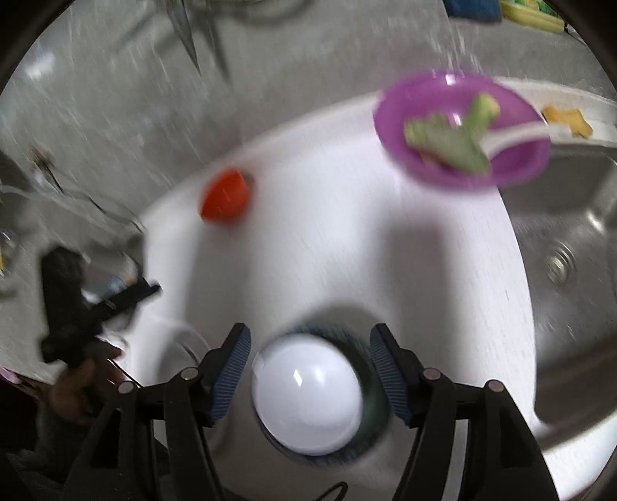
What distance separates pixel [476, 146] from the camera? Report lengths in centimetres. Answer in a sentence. The distance between the lens and pixel [476, 146] is 16.5 cm.
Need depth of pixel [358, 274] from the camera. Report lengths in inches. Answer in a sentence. Pixel [358, 274] sits 10.3 in from the camera.
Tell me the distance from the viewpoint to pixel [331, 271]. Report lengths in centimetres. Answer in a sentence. Looking through the camera, pixel [331, 271] is about 28.0 cm away.
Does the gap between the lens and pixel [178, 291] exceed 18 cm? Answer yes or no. yes
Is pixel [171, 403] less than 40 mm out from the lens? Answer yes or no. no
